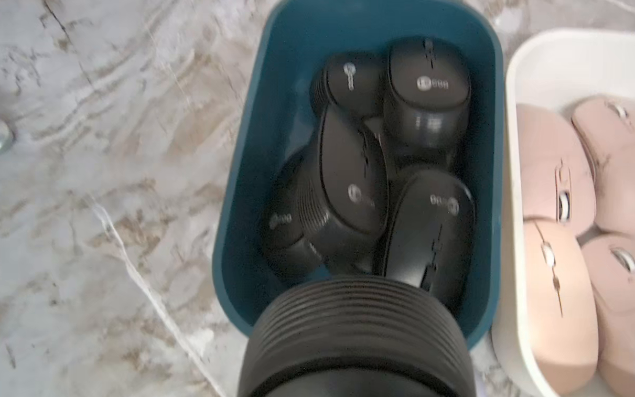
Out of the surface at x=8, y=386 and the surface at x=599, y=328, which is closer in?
It looks like the surface at x=599, y=328 is nearer.
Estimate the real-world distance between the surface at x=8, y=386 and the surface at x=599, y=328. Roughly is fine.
They're about 407 millimetres apart.
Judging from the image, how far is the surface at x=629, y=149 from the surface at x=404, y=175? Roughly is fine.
Roughly 171 millimetres.
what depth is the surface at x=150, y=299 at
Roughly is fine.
Estimated at 264 millimetres.
